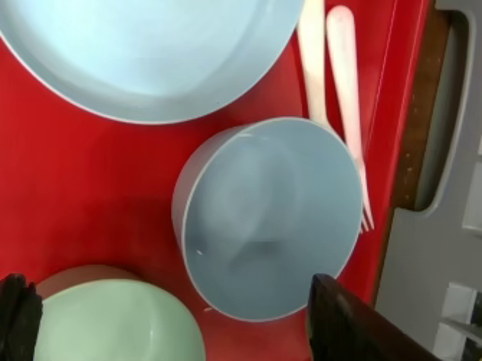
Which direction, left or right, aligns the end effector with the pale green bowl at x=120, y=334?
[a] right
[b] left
b
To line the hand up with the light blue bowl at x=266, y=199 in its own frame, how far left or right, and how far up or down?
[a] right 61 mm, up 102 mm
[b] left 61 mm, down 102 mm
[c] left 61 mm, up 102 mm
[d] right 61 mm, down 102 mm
d
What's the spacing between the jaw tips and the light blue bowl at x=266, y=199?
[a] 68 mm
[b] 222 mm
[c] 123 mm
b
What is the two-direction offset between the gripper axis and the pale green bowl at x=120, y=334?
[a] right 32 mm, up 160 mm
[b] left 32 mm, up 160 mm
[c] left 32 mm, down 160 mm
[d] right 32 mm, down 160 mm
c
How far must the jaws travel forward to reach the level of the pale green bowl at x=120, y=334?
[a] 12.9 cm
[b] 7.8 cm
a
